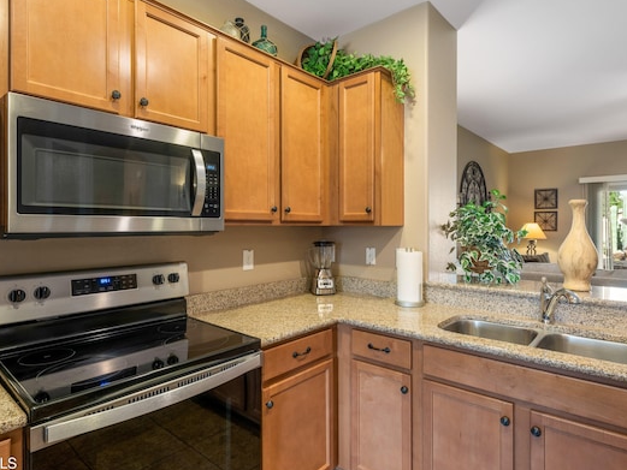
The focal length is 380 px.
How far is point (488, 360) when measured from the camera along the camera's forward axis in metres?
1.51

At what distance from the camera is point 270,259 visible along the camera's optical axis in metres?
2.43

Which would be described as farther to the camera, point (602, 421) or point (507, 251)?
point (507, 251)

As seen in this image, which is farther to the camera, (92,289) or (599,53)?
(599,53)

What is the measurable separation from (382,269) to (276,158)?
1.00 m

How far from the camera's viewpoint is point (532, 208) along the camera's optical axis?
7.16m

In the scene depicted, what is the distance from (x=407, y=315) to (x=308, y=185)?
2.98 ft

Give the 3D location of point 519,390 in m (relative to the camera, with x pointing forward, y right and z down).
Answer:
(1.43, 0.76, 0.57)

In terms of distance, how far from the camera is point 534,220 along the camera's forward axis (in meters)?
7.13

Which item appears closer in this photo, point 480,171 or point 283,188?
point 283,188

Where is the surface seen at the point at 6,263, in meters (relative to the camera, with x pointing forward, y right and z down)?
(1.45, -1.15, 0.11)

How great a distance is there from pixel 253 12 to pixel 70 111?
4.85 feet

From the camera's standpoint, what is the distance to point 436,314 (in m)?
2.03

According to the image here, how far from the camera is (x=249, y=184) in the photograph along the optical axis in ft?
6.34

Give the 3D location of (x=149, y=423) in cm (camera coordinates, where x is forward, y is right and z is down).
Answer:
(118, -50, 58)

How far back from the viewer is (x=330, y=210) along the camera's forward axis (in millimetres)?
2357

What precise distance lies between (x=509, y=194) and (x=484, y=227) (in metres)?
5.95

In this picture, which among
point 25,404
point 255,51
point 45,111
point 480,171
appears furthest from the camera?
point 480,171

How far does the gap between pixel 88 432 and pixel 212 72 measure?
58.0 inches

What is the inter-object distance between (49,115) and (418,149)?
184cm

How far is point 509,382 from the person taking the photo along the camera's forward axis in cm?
145

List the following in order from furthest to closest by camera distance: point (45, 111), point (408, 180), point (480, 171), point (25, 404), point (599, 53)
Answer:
point (480, 171) > point (599, 53) > point (408, 180) > point (45, 111) > point (25, 404)

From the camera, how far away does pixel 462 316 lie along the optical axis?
2.00 metres
